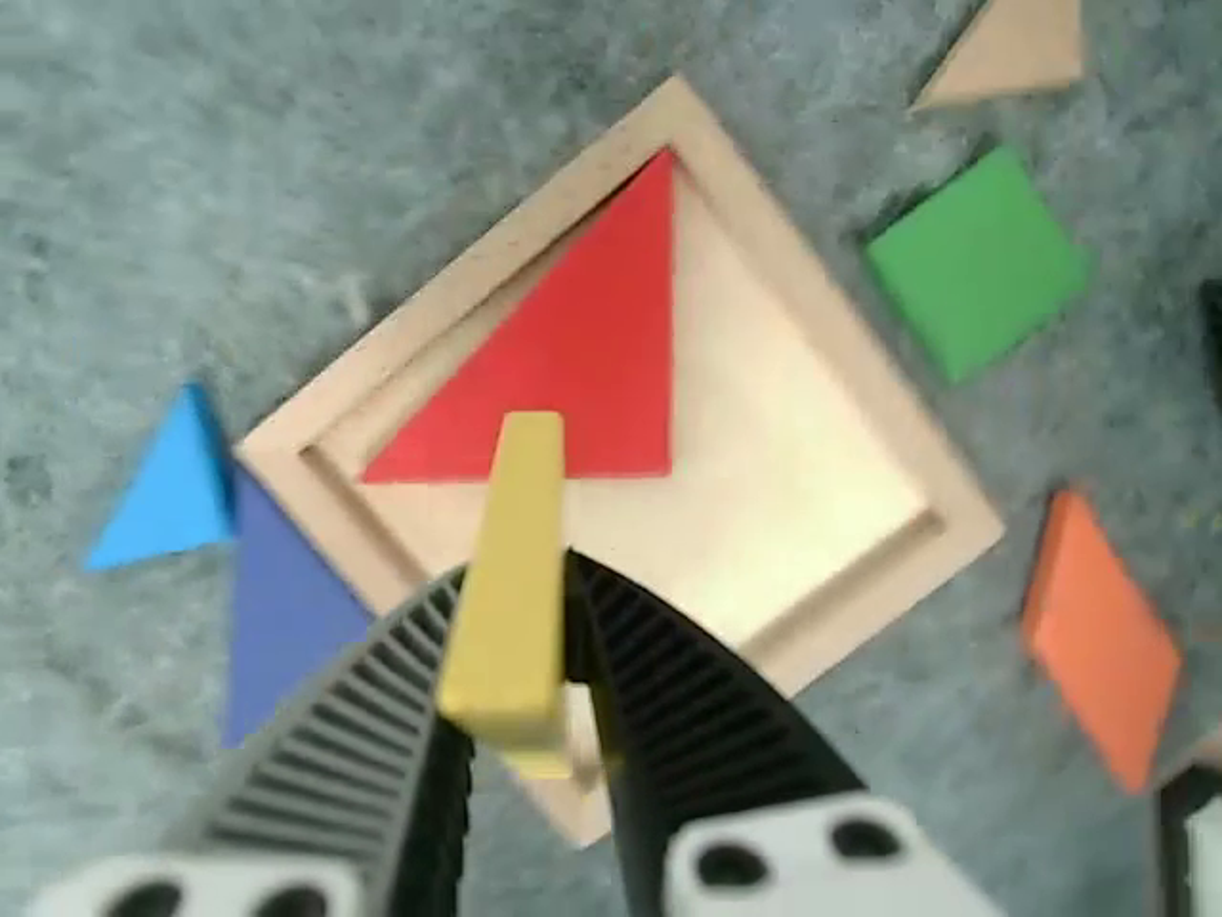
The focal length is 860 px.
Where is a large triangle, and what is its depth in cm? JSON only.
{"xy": [562, 365], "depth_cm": 18.2}
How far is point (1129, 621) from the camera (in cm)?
19.4
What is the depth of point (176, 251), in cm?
18.5
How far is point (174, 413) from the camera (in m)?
0.18
